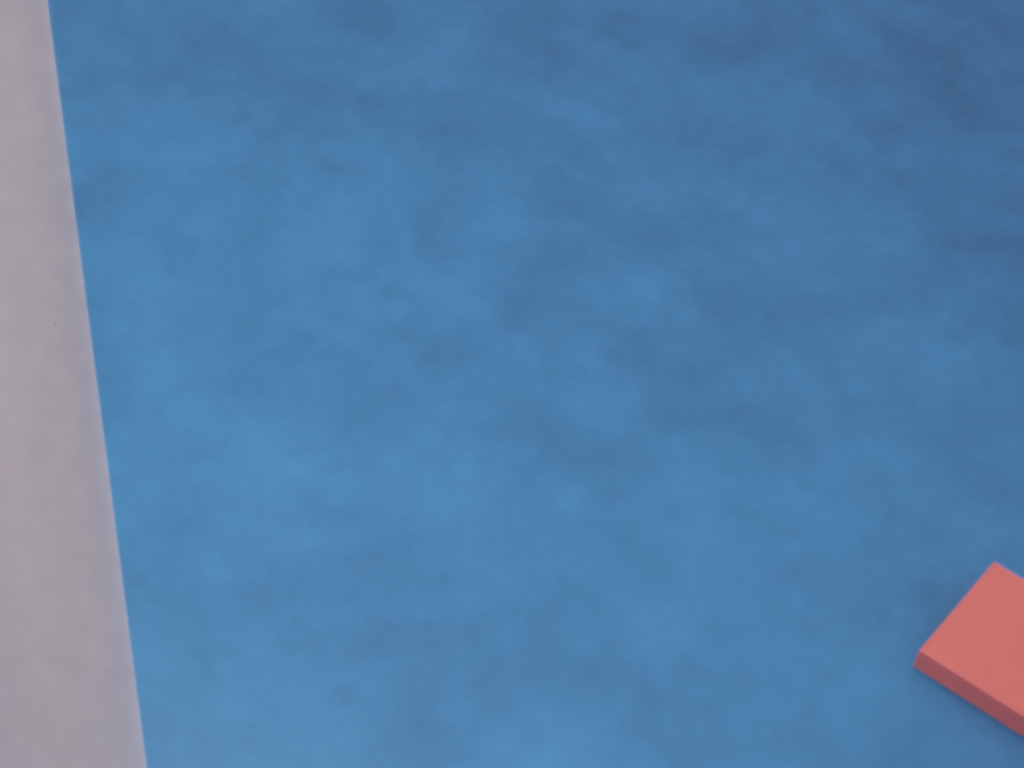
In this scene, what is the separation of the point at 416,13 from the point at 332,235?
0.706 feet

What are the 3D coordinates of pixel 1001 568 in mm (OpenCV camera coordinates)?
(227, 85, 945)

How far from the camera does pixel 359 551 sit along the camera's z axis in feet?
3.04

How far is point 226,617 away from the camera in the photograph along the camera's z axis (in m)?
0.89

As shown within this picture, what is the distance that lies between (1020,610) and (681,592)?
15.4 centimetres

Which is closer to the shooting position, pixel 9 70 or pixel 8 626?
pixel 9 70

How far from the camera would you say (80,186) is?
3.556ft

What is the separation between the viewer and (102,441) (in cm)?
46.1

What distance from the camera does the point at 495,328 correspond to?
1043 mm

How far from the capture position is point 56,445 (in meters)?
0.43

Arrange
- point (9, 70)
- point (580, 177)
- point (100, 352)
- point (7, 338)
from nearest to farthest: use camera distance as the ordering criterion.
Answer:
point (9, 70)
point (7, 338)
point (100, 352)
point (580, 177)

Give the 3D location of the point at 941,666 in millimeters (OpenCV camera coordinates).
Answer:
(190, 125, 903)

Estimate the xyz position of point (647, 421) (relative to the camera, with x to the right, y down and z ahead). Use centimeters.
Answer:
(6.7, 1.9, 100.8)

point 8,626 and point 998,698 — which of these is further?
point 998,698

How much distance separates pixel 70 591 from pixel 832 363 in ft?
2.13

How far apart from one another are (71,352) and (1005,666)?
0.58 metres

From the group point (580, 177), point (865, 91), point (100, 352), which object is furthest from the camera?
point (865, 91)

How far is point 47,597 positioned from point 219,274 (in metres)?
0.60

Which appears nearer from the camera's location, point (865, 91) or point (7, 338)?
point (7, 338)

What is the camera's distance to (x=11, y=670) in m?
0.47

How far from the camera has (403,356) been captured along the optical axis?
1.02 metres

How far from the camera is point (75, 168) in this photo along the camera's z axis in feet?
3.59

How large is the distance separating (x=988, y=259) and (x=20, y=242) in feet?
2.69
